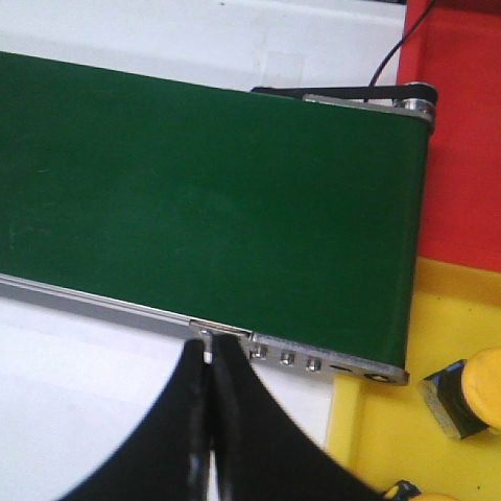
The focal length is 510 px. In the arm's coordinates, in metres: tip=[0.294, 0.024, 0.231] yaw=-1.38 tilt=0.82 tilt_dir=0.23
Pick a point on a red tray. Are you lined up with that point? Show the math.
Red tray: at (477, 49)
Where the gripper would land if it went straight down: (233, 439)
Error right in the picture ≈ 0.203 m
Error up in the picture ≈ 0.288 m
Picture right, in the arm's axes = (cos(yaw), sin(yaw)) = (cos(-1.38), sin(-1.38)) = (0.190, -0.982)
Picture up, in the arm's axes = (-sin(yaw), cos(yaw)) = (0.982, 0.190)
Move = error right × picture right + error up × picture up = 0.203 × (0.190, -0.982) + 0.288 × (0.982, 0.190) = (0.321, -0.145) m
New position = tip + move = (0.294, 0.024) + (0.321, -0.145) = (0.615, -0.121) m
Length of the move = √(0.321² + (-0.145)²) = 0.352 m
Lined up (within 0.02 m)? 0.352 ≥ 0.02, so no
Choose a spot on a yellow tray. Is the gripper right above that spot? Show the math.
Yellow tray: at (384, 435)
Where the gripper would land if it went straight down: (233, 439)
Error right in the picture ≈ 0.089 m
Error up in the picture ≈ 0.005 m
Picture right, in the arm's axes = (cos(yaw), sin(yaw)) = (cos(-1.38), sin(-1.38)) = (0.190, -0.982)
Picture up, in the arm's axes = (-sin(yaw), cos(yaw)) = (0.982, 0.190)
Move = error right × picture right + error up × picture up = 0.089 × (0.190, -0.982) + 0.005 × (0.982, 0.190) = (0.022, -0.086) m
New position = tip + move = (0.294, 0.024) + (0.022, -0.086) = (0.316, -0.062) m
Length of the move = √(0.022² + (-0.086)²) = 0.089 m
Lined up (within 0.02 m)? 0.089 ≥ 0.02, so no
